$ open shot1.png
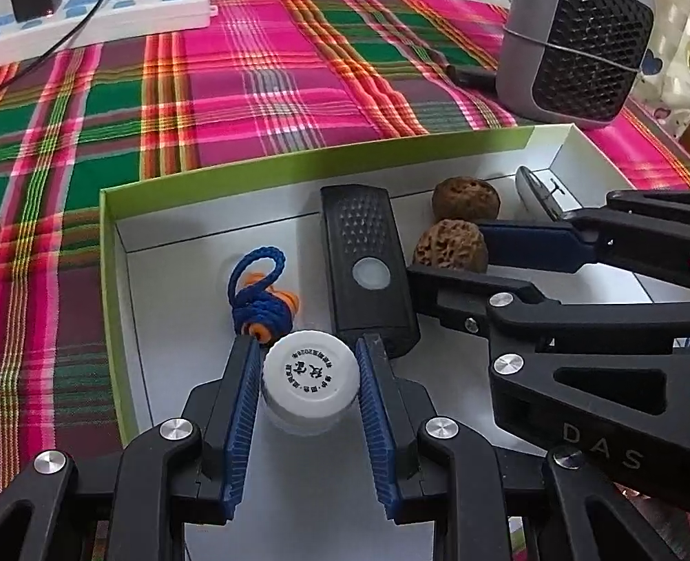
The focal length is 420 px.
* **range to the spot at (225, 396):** 9cm.
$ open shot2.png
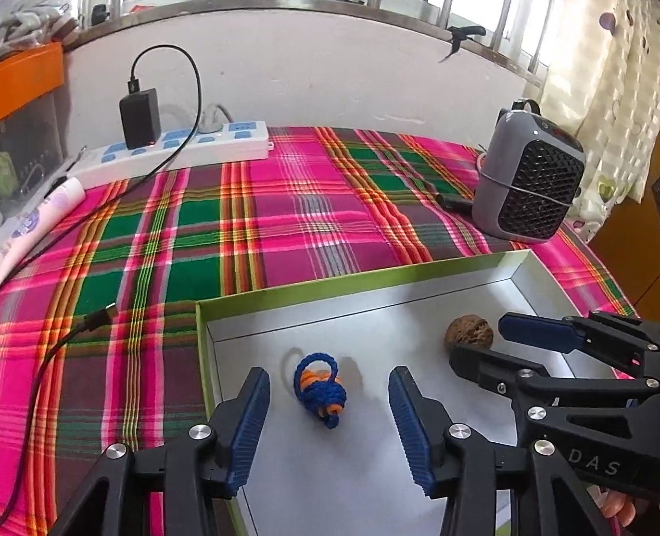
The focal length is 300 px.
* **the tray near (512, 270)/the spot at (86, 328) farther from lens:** The tray near (512, 270).
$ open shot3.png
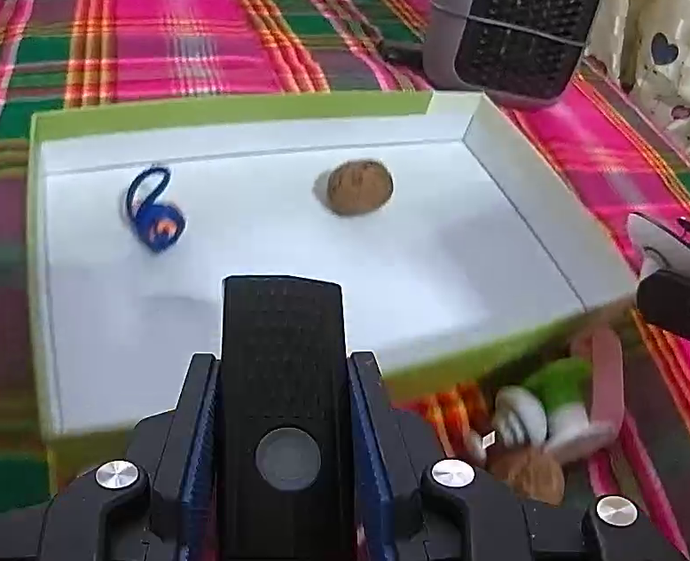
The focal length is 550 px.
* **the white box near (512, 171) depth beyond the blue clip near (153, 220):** 9cm.
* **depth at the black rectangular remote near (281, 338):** 12cm.
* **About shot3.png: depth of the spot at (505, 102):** 36cm.
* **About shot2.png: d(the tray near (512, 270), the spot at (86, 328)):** 32cm.
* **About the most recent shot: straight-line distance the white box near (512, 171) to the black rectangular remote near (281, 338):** 22cm.
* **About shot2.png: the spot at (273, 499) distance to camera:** 10cm.
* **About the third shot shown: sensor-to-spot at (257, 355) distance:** 11cm.
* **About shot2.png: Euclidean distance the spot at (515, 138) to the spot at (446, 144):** 30cm.
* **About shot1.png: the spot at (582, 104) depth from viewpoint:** 24cm.
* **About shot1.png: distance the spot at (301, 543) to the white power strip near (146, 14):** 35cm.
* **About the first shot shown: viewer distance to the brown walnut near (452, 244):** 15cm.
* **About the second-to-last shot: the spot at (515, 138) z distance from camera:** 20cm.
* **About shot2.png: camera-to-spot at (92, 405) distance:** 11cm.
